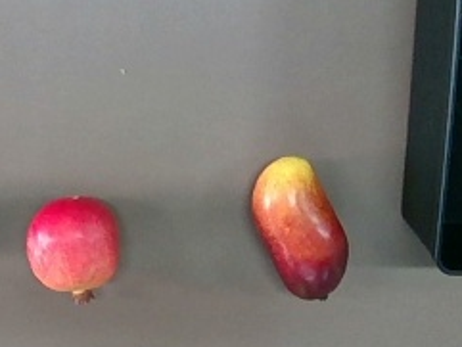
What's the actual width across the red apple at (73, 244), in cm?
7.2 cm

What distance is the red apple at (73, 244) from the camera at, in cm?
58.3 cm

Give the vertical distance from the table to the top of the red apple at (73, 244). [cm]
6.6 cm

